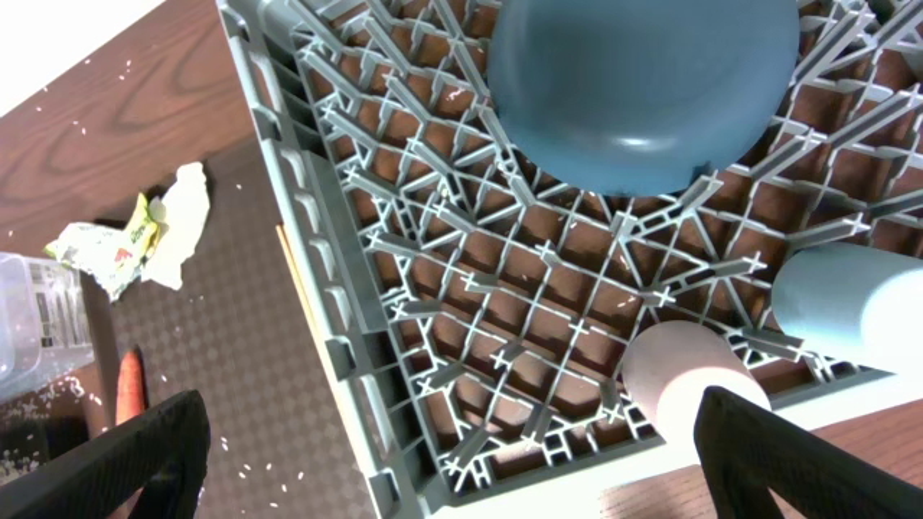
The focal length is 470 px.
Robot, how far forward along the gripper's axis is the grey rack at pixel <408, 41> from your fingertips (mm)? 397 millimetres
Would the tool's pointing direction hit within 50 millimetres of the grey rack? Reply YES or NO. NO
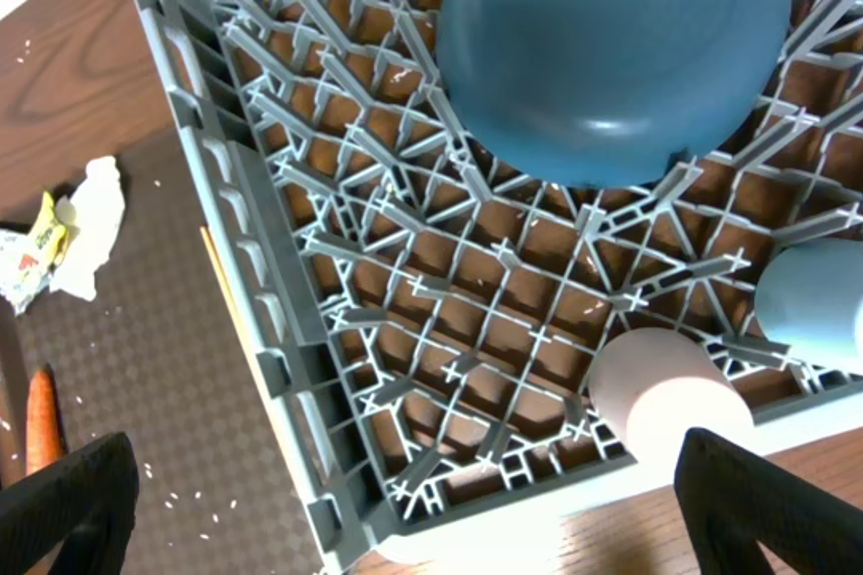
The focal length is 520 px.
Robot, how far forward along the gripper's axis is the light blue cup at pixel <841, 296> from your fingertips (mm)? 148 millimetres
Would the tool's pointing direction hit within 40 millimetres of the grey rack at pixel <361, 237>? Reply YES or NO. NO
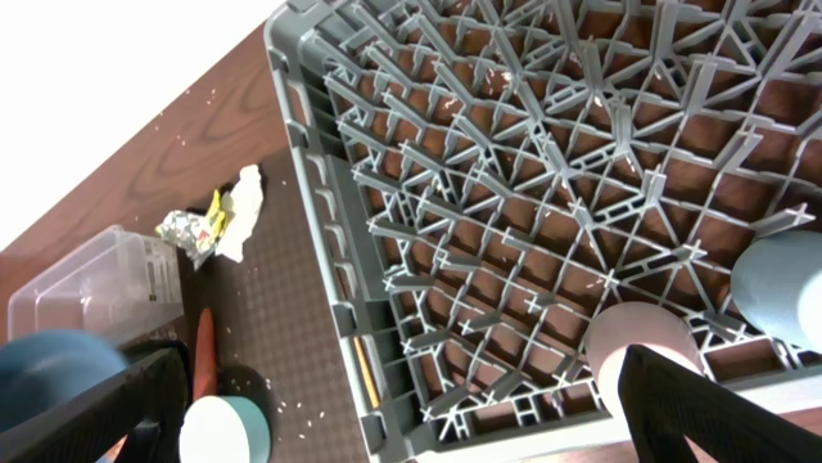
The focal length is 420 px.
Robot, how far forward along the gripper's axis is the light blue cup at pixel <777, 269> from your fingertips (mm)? 142 millimetres
